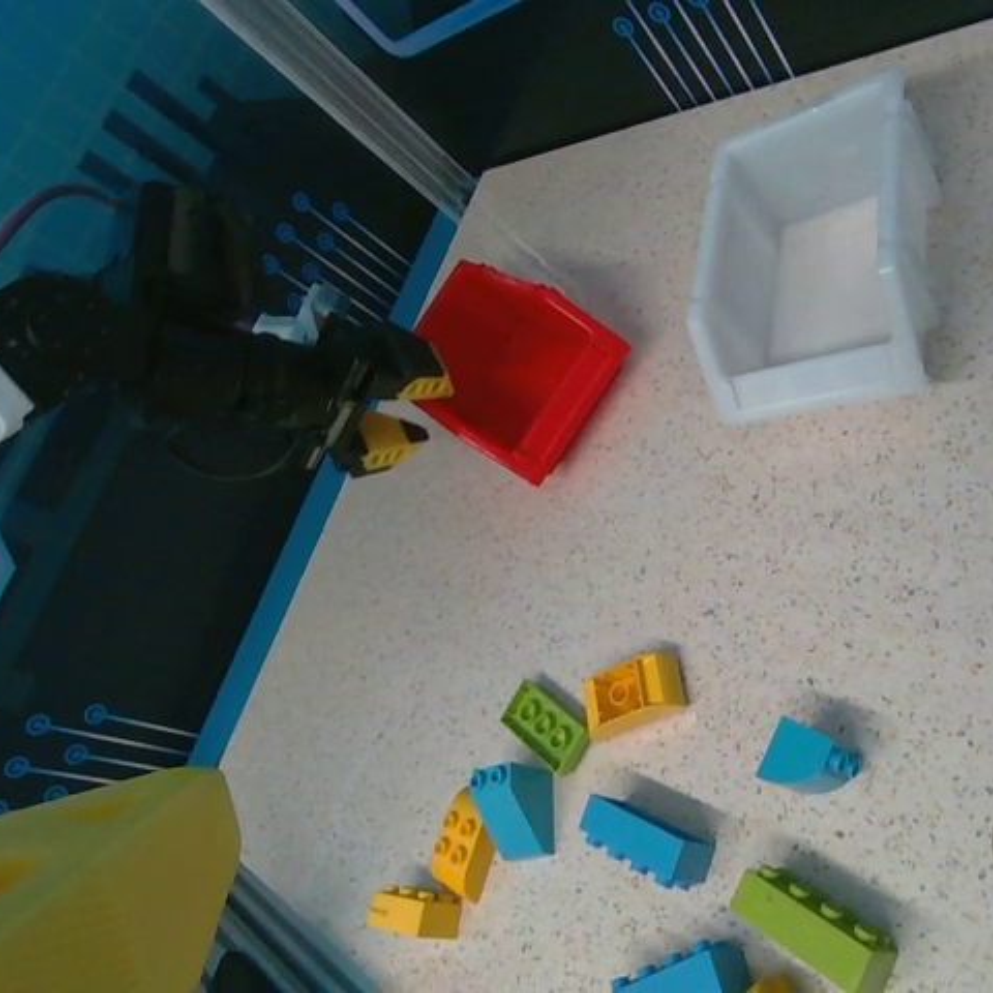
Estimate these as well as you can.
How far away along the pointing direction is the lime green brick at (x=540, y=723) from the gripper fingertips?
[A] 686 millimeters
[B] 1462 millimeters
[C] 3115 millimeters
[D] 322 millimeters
D
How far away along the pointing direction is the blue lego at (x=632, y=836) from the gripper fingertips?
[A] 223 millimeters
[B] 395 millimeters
A
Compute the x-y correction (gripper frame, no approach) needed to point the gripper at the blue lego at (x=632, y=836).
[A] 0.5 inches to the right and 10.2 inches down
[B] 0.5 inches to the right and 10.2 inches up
A
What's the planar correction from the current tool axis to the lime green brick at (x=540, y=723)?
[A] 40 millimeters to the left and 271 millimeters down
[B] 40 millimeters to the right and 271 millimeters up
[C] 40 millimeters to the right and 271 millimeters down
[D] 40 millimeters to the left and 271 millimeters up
A
